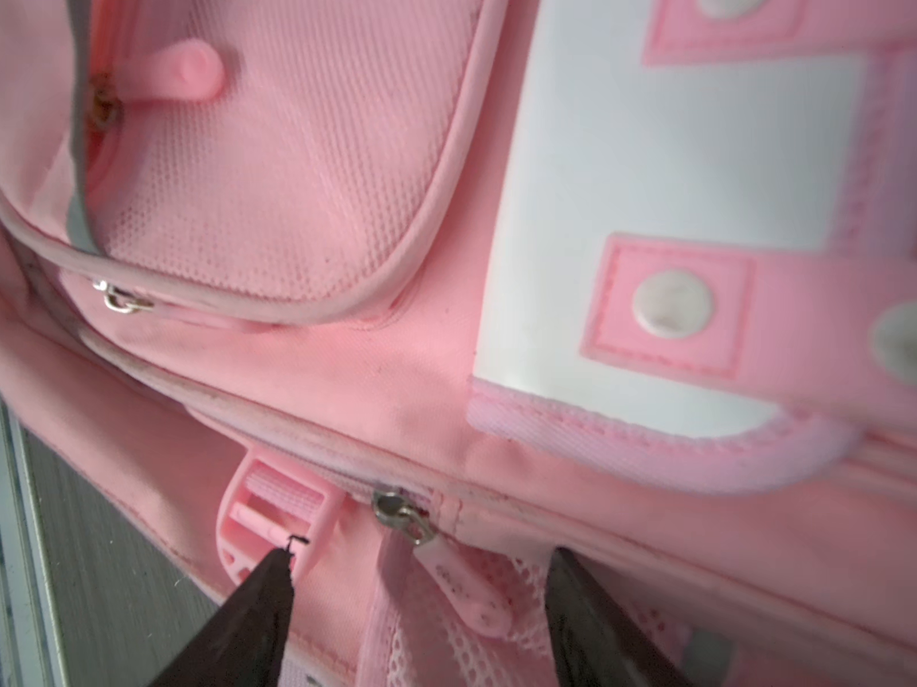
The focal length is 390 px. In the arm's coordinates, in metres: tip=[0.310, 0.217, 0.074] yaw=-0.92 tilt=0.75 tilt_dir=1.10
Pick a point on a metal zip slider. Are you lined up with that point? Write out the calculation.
Metal zip slider: at (392, 509)
Going straight down, the gripper lands at: (428, 557)
Error right in the picture ≈ -0.009 m
Error up in the picture ≈ 0.011 m
Picture right, in the arm's axes = (cos(yaw), sin(yaw)) = (cos(-0.92), sin(-0.92)) = (0.606, -0.796)
Picture up, in the arm's axes = (-sin(yaw), cos(yaw)) = (0.796, 0.606)
Move = error right * picture right + error up * picture up = -0.009 * (0.606, -0.796) + 0.011 * (0.796, 0.606) = (0.003, 0.014) m
Target = tip + move = (0.310, 0.217) + (0.003, 0.014) = (0.313, 0.231) m
Length of the move = sqrt(0.003^2 + 0.014^2) = 0.014 m
Lined up (within 0.02 m)? 0.014 < 0.02, so yes
